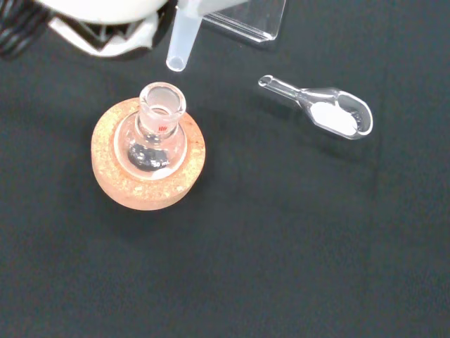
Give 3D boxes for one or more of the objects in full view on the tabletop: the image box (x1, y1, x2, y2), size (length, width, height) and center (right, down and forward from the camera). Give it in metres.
1. glass weighing funnel: [259, 75, 373, 140], [0.105, 0.032, 0.023], [0.079, -0.054, 0.372] m

